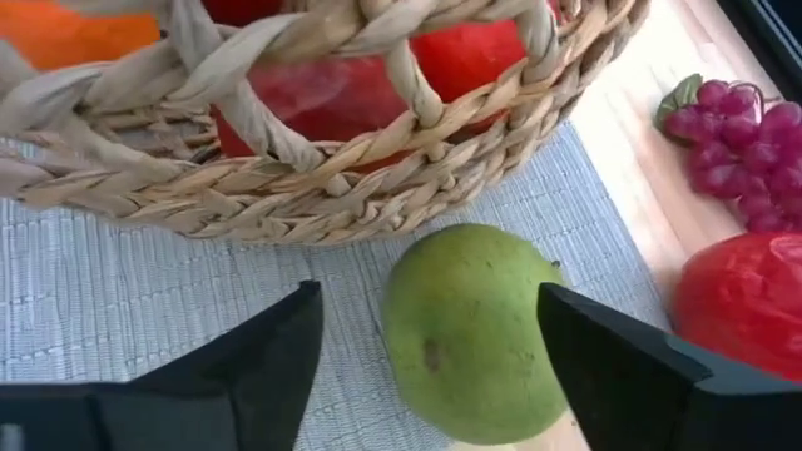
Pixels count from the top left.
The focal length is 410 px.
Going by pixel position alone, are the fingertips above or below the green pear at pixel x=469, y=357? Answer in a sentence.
The fingertips appear above the green pear at pixel x=469, y=357 in the frame.

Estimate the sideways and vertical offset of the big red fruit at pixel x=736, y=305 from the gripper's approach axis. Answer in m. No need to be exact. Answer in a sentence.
To center the big red fruit at pixel x=736, y=305 on the tool axis, the gripper moves 0.14 meters to the right and 0.04 meters down.

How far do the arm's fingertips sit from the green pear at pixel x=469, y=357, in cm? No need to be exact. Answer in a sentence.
The Euclidean distance from the gripper fingertips to the green pear at pixel x=469, y=357 is 3 centimeters.

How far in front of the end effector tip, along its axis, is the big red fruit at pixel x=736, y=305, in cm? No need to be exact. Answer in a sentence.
Only counting the approach direction, the big red fruit at pixel x=736, y=305 is forward of the fingertip plane by 6 centimeters.

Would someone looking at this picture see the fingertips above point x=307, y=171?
No.

